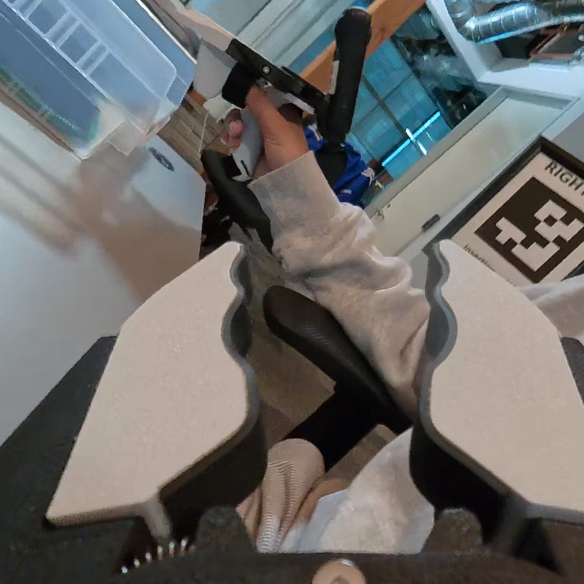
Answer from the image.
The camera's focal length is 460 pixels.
- distance from camera to the grey sleeve at (350, 264)? A rough figure will do. Don't use digits.
- Forty-four centimetres.
- distance from camera to pixel (306, 394)? A rough figure will do. Don't use digits.
- Two hundred twenty-eight centimetres.
- distance from camera to pixel (517, 108)? A rough figure will do. Don't use digits.
- Three hundred fifty centimetres.
- distance from camera to pixel (575, 45)? A rough figure will do. Don't use digits.
- Three hundred twenty-three centimetres.
- distance from camera to pixel (199, 430)? A rough figure will do. Don't use digits.
- Eight centimetres.
- distance from camera to pixel (576, 63)? A rough figure will do. Don't use digits.
- Three hundred nine centimetres.
